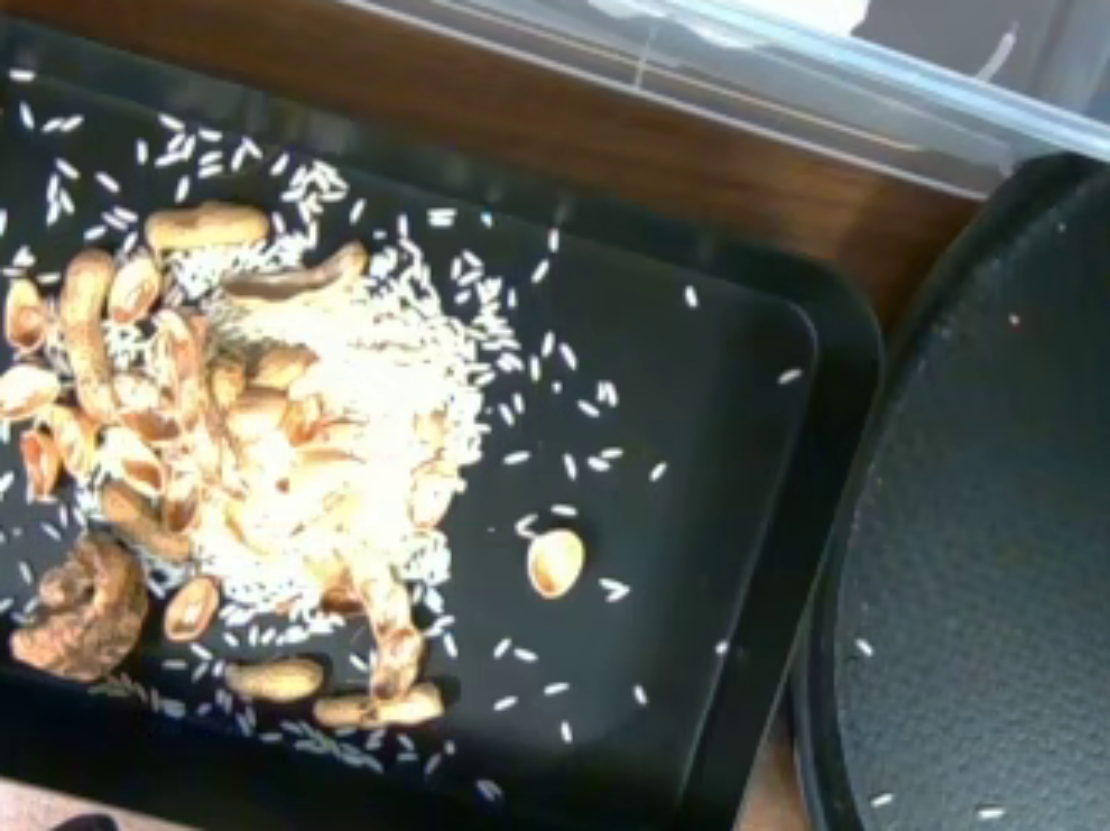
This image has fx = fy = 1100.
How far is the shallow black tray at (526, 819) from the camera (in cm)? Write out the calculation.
Real span ≈ 19.6 cm
Edge pixels: (174, 817), (363, 126)
Span in the image = √((363 - 174)² + (817 - 126)²) = 716 px
Depth = focal length · real span / span in the image = 1100 · 19.6 / 716 = 30.1 cm
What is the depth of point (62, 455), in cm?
30.6
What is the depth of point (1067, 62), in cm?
29.5
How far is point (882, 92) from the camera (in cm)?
21.8
